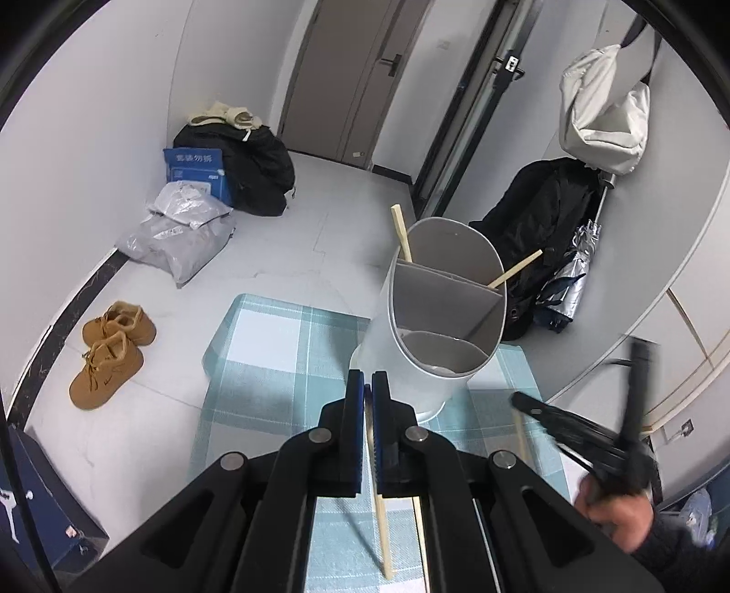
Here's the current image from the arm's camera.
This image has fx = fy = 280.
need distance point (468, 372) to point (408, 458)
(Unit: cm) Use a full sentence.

The vector from point (468, 372) to point (408, 458) has a length of 15.7 cm.

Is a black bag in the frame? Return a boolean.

True

